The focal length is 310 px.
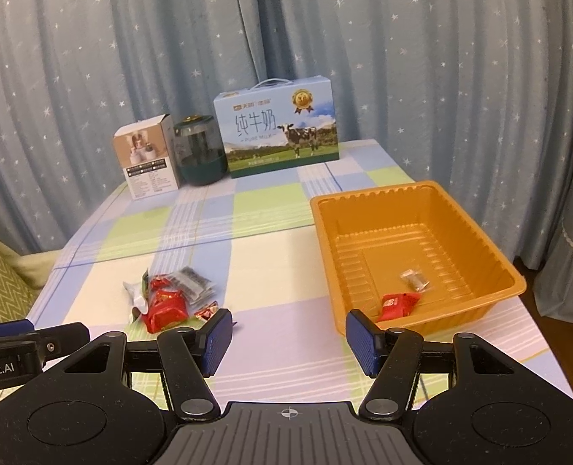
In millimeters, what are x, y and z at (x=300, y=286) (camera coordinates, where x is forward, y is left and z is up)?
(433, -19, -74)

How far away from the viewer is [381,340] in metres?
0.094

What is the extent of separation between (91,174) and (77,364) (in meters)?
1.143

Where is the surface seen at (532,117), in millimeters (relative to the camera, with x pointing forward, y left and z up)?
(835, -889, 425)

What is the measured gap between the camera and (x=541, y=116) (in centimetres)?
81.0

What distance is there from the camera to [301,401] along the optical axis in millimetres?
288

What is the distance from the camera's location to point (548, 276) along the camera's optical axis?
3.436 feet

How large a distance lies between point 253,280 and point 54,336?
321 mm

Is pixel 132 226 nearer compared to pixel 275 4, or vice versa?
pixel 132 226

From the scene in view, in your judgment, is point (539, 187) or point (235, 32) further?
point (539, 187)

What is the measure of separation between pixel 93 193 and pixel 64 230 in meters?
0.289

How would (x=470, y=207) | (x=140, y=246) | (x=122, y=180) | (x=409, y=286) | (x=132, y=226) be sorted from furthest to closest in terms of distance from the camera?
(x=470, y=207) → (x=122, y=180) → (x=132, y=226) → (x=140, y=246) → (x=409, y=286)

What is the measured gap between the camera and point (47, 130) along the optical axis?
32.56 inches

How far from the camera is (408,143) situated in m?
0.967

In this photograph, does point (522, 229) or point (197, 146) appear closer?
point (197, 146)

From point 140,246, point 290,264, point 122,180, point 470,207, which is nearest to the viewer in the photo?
point 290,264

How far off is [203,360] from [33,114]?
46.95 inches

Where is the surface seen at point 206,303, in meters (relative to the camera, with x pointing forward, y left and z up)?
(0.429, 0.113, -0.100)

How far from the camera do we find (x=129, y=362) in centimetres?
7.9

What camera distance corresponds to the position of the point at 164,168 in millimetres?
750

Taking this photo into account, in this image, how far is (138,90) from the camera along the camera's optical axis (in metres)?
0.840

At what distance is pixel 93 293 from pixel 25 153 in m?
0.909

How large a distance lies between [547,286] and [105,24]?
1970 millimetres
